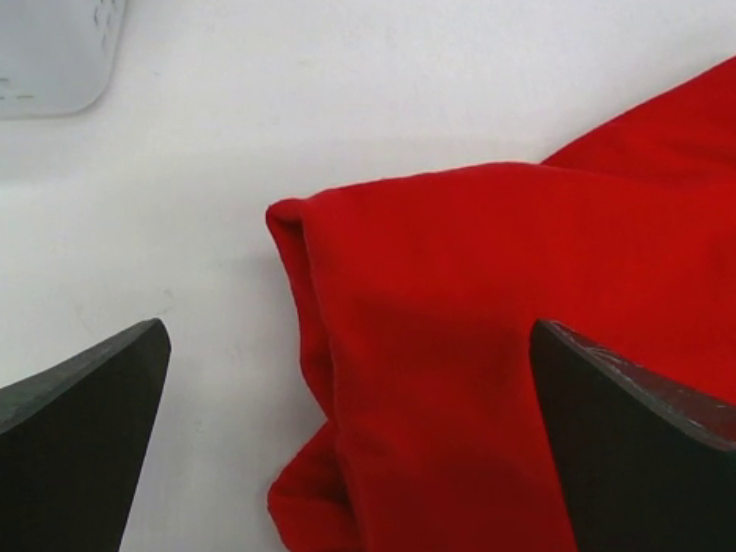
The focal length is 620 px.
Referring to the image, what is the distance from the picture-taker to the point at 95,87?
0.22 meters

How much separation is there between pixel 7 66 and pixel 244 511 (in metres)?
0.15

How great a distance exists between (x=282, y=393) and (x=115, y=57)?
6.10 inches

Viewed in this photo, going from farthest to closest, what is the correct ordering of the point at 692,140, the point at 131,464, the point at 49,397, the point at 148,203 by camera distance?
the point at 148,203 > the point at 692,140 > the point at 131,464 > the point at 49,397

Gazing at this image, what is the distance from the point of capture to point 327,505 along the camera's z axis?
17.0 cm

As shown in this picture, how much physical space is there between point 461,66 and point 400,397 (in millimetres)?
137

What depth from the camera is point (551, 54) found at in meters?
0.23

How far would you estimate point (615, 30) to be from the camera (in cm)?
23.6

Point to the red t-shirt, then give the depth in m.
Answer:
(505, 287), 0.163 m

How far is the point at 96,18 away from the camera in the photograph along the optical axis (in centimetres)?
20.5

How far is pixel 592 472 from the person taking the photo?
114mm

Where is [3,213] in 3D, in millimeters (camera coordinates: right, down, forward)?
(-134, -23, 218)

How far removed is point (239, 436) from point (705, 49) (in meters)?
0.22

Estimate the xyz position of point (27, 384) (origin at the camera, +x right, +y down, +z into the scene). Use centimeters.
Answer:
(-5.8, 1.8, 10.1)

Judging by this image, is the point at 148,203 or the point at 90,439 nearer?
the point at 90,439

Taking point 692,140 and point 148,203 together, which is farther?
point 148,203

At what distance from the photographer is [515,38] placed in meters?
0.24

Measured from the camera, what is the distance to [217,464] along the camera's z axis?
0.602 feet
